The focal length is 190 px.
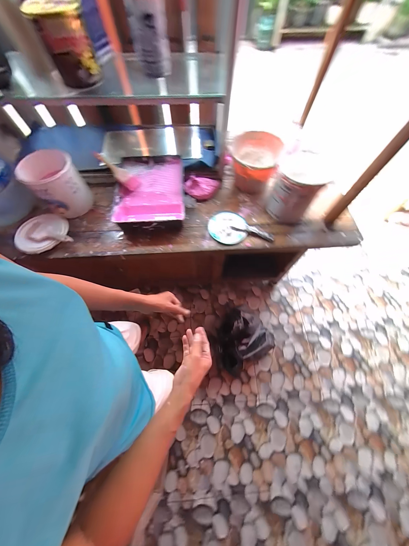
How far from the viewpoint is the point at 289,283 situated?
147.7cm

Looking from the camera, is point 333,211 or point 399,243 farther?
point 399,243

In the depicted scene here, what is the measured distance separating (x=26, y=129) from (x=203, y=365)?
1.707 meters

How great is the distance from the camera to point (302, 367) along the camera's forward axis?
4.037 ft

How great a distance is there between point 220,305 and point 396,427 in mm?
1280

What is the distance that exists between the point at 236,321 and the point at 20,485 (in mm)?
976

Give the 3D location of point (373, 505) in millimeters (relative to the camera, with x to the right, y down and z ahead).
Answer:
(876, 1202, 967)

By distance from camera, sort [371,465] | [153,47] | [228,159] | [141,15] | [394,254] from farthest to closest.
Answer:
1. [394,254]
2. [371,465]
3. [228,159]
4. [153,47]
5. [141,15]

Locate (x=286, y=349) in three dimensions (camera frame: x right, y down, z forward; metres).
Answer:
(0.568, 0.527, 1.289)

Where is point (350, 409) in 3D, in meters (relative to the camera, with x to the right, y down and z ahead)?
(0.879, 0.825, 1.127)

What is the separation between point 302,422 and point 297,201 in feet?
4.154

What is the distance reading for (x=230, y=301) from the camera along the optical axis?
1416 millimetres

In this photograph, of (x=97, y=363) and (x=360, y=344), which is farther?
(x=360, y=344)

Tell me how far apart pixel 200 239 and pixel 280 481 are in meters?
1.357

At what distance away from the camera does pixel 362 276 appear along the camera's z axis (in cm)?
151.0

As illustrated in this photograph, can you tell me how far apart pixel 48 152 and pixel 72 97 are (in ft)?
0.705

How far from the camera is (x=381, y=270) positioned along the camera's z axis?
1543mm

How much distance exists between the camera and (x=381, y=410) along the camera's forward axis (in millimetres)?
1167

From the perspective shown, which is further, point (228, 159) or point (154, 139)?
point (154, 139)

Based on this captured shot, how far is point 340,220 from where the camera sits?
0.809m

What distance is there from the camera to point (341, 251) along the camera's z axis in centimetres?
155.2

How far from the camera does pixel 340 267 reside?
5.022 ft

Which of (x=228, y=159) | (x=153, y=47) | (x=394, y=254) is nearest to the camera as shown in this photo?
(x=153, y=47)
